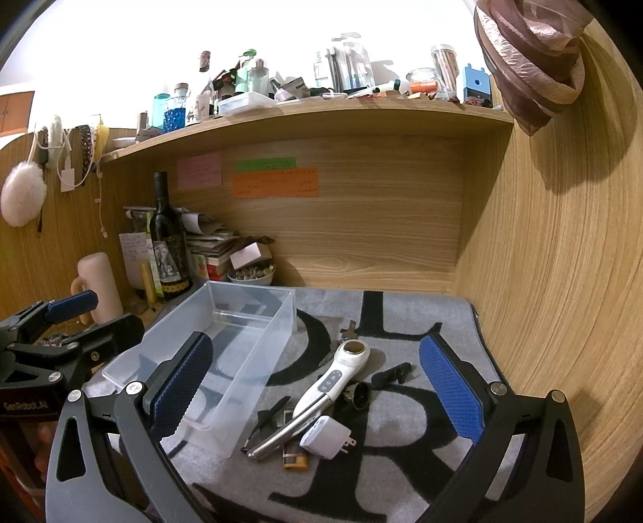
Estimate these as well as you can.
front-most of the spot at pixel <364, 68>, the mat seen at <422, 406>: the mat seen at <422, 406>
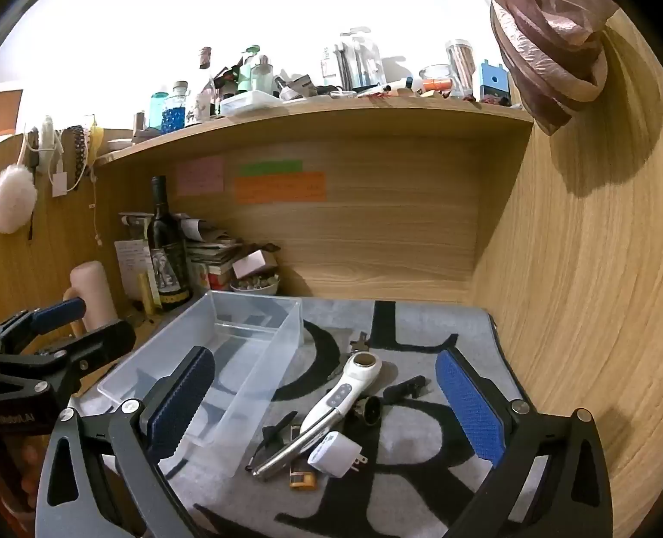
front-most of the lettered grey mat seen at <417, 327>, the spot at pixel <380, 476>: the spot at pixel <380, 476>
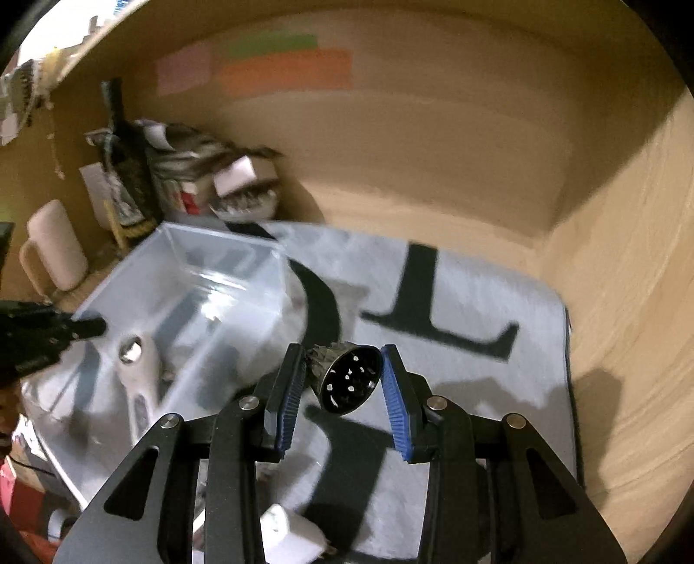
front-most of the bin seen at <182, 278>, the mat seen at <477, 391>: the mat
